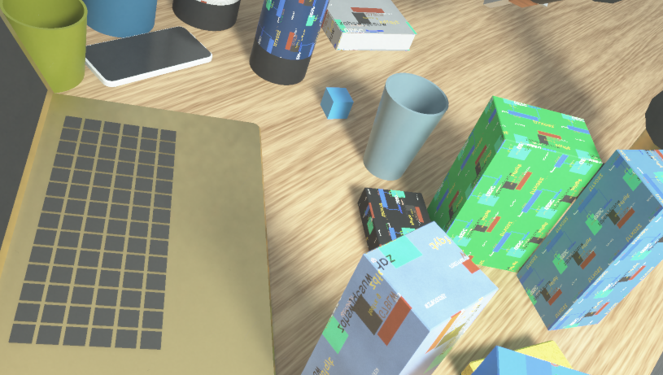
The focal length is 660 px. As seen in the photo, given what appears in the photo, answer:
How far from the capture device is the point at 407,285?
1.282 ft

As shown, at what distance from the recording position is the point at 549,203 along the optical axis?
2.122ft

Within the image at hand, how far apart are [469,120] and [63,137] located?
20.72 inches

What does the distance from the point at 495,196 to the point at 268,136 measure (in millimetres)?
272

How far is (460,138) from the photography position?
2.860ft

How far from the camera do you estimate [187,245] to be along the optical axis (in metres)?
0.604

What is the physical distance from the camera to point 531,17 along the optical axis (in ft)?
3.977

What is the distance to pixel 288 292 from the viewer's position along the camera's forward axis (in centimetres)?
61.5

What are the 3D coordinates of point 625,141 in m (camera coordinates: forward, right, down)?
(0.994, 0.447, -0.069)

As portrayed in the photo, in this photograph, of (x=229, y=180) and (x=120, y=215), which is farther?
(x=229, y=180)

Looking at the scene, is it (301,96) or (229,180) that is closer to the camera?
(229,180)

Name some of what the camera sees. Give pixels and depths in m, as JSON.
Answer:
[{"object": "laptop", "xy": [120, 237], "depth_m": 0.587}, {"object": "cup", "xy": [403, 124], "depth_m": 0.701}, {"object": "box", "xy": [606, 239], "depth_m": 0.604}, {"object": "phone", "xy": [145, 56], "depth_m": 0.785}]

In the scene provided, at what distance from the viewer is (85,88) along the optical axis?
729 mm

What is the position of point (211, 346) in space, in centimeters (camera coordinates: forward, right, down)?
(53.9, -9.8, 13.1)

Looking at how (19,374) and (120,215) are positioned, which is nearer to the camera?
(19,374)

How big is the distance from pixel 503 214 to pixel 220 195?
0.284 m

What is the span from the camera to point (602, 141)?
38.33 inches

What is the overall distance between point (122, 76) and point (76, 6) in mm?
87
